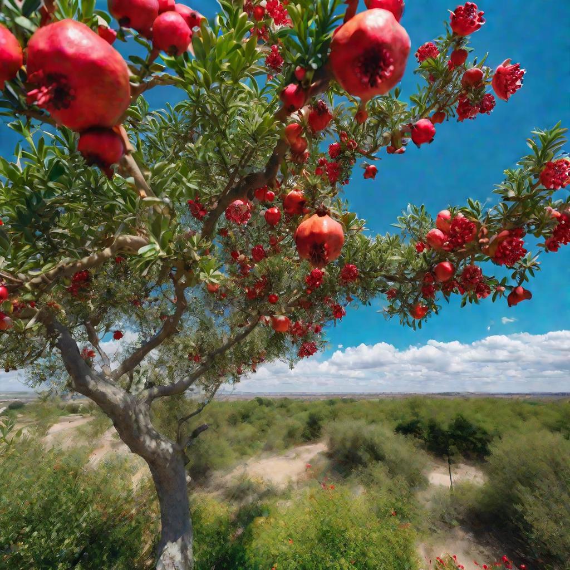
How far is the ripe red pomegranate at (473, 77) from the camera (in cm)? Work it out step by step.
Edges: (462, 77), (482, 77)
True size ≈ 15.5 cm
Size in pixels = 482 - 462 = 20 px
Focal length ≈ 300 px
Depth = focal length · true size / size in pixels = 300 · 15.5 / 20 = 232.5 cm
